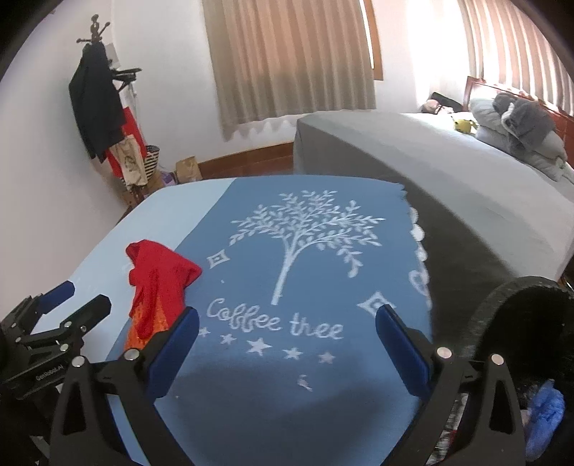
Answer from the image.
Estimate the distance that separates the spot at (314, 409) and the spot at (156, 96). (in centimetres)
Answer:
Roughly 230.1 centimetres in a straight line.
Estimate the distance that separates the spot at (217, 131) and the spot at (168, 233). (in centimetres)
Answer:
Roughly 187.0 centimetres in a straight line.
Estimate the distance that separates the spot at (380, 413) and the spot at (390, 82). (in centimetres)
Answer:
Roughly 274.5 centimetres in a straight line.
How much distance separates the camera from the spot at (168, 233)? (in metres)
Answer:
0.330 metres or so.
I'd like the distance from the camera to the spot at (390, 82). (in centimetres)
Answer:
That's 175.5 centimetres.
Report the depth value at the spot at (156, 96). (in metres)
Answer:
Somewhere near 1.408 metres.
